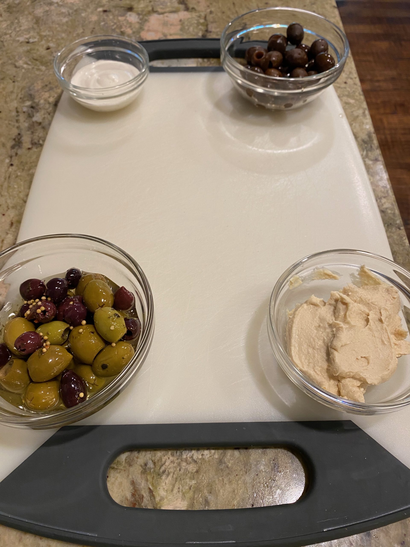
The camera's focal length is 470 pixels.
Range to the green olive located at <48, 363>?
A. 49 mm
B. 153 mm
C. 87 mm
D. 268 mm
D
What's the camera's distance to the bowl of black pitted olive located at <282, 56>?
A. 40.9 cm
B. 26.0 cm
A
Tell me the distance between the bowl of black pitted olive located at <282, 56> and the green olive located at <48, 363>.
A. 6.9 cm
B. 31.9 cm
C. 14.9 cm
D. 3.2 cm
B
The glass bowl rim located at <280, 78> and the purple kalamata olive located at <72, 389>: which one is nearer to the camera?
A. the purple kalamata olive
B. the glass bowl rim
A
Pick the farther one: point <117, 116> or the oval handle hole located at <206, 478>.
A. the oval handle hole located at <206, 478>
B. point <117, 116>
B
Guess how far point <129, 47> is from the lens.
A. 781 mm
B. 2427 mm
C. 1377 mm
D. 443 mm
D
